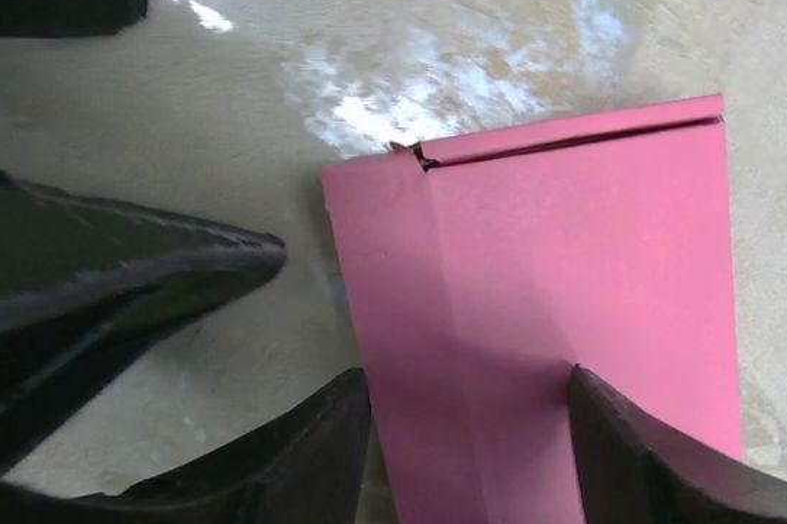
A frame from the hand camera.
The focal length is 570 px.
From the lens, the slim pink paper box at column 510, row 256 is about 13.8 cm away.
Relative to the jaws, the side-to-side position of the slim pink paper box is 1.1 cm to the right.
